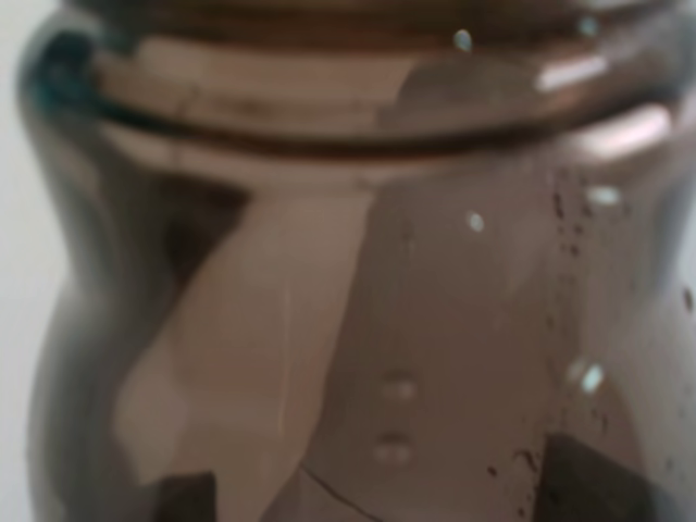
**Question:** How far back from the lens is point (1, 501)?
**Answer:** About 23.9 centimetres

